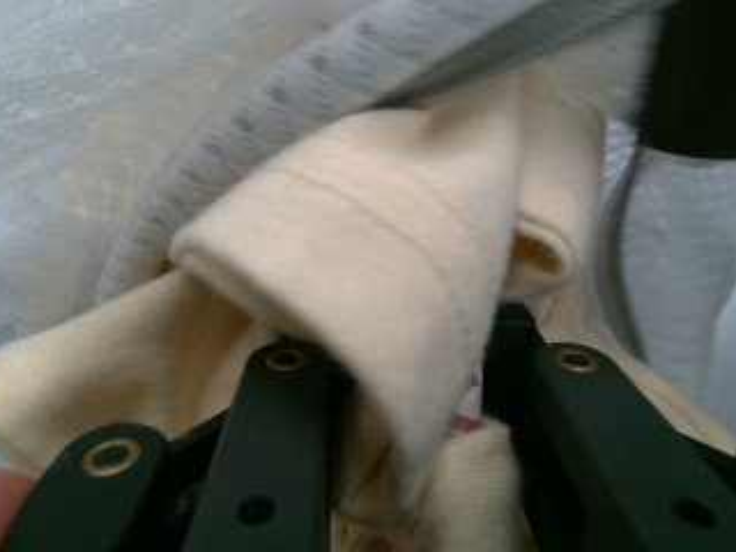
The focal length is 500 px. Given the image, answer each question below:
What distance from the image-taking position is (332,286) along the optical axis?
0.068m

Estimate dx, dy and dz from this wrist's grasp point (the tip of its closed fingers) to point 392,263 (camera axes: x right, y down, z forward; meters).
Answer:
(-0.003, -0.004, -0.044)

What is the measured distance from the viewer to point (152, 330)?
89mm

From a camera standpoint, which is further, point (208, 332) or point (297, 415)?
point (208, 332)

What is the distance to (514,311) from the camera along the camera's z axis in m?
0.085

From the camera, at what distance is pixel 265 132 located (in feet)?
0.282

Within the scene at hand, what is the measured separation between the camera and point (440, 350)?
68 millimetres

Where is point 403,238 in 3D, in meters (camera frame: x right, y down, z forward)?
(0.005, -0.005, 0.069)

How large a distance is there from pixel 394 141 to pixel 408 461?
1.84 inches

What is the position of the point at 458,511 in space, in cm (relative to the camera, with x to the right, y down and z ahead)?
(1.2, 3.2, 6.8)

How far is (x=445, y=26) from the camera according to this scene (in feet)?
0.241

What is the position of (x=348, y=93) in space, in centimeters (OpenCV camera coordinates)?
(-0.3, -3.0, 8.1)

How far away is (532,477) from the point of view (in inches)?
2.84

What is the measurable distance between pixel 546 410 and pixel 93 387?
0.074 m

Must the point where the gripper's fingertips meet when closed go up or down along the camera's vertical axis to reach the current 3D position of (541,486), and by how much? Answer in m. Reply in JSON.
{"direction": "down", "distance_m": 0.027}

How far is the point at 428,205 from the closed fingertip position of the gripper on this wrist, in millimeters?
43

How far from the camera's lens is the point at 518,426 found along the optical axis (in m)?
0.078

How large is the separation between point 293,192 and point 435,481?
0.046m

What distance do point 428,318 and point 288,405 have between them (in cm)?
2.2

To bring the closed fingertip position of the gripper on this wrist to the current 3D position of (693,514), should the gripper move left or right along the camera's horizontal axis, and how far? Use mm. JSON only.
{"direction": "right", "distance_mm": 26}

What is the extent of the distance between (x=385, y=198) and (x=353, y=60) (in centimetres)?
2.5

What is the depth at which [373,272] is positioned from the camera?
0.068 metres

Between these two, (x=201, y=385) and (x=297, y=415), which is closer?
(x=297, y=415)

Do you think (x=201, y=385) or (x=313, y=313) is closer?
(x=313, y=313)
